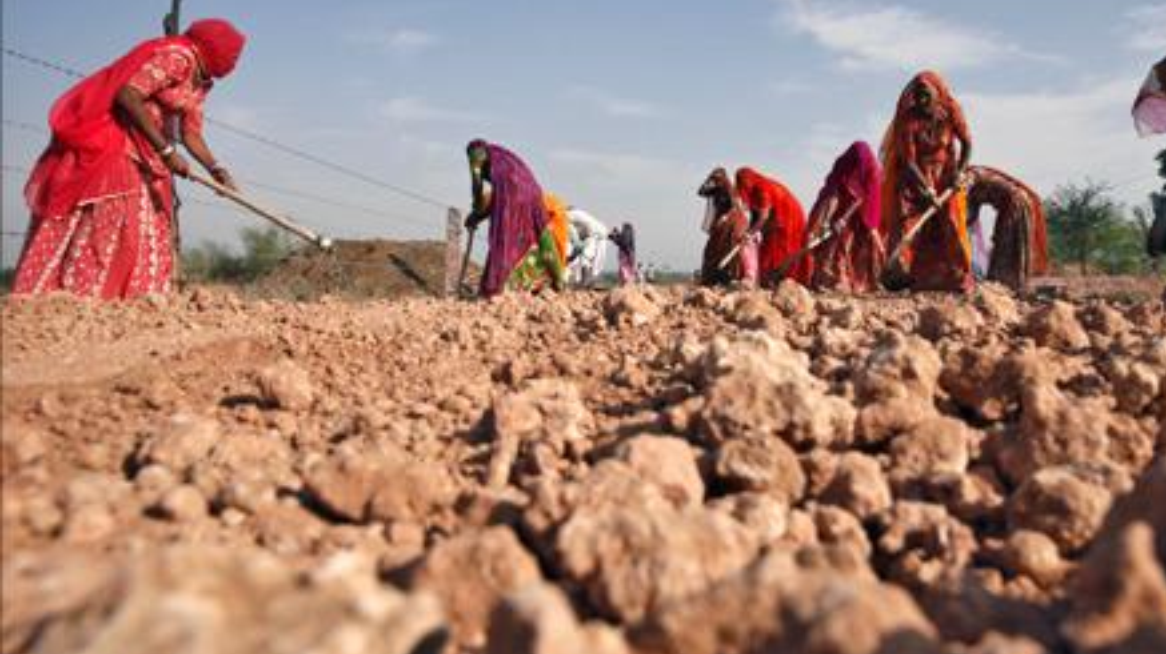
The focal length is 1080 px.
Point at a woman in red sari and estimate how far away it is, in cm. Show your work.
Pixel: (121, 169)
Edges: (57, 289), (198, 22)
Size in the image = √((198 − 57)² + (289 − 22)²) = 302 px
Actual size ≈ 125.4 cm
Distance from the camera = focal length × actual size / size in the image = 1080 × 125.4 / 302 = 448.5 cm
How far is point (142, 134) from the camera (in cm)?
452.8
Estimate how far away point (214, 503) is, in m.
2.59
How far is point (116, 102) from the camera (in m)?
4.44
